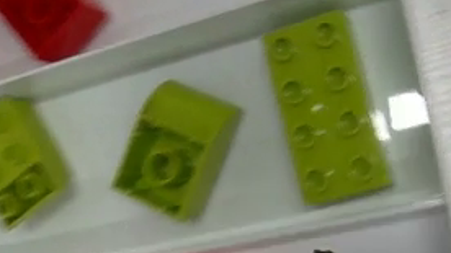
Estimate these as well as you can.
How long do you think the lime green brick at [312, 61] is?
6.3 cm

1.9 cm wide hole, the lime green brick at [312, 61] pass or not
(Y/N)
N

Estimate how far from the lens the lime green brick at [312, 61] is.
22.6 cm

